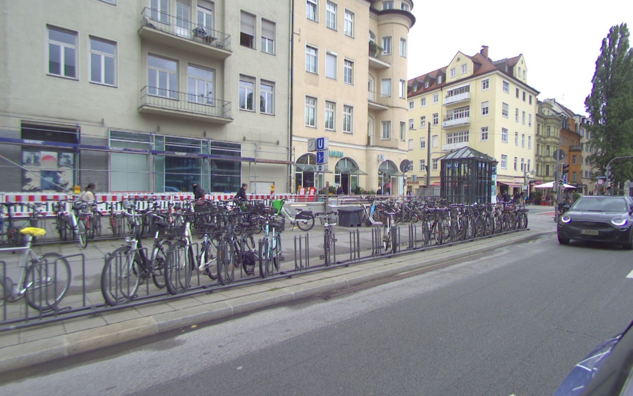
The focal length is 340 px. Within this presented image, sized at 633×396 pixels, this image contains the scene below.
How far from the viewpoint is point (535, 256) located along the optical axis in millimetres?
8297

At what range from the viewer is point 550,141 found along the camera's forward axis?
5965 centimetres

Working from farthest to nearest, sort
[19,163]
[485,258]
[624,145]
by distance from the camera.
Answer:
[624,145] > [19,163] > [485,258]

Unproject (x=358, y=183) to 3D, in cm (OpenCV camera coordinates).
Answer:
(358, -120, 2912)

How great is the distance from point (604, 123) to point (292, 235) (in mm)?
71703

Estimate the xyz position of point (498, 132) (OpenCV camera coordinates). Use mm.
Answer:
(24778, -8616, 46754)

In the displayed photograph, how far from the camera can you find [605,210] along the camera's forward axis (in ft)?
33.2

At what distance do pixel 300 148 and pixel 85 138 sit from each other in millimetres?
13134

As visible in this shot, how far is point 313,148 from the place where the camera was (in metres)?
20.9

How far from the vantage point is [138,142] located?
18.5 meters

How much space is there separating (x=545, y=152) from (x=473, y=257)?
63835 millimetres

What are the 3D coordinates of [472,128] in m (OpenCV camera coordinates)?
(22.65, -9.73, 49.79)

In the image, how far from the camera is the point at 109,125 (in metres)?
17.0

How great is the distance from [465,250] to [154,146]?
1625 cm

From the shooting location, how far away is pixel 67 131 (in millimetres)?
17757

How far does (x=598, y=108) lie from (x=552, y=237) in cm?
6675

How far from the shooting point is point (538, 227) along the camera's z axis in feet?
49.6

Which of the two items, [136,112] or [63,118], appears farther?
[136,112]

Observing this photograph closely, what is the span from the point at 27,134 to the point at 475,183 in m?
24.1

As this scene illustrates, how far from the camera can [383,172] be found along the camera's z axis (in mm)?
30337

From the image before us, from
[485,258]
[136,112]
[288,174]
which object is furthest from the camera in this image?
[288,174]

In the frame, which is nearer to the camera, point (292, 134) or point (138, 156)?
point (138, 156)

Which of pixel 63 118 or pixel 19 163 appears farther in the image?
pixel 63 118
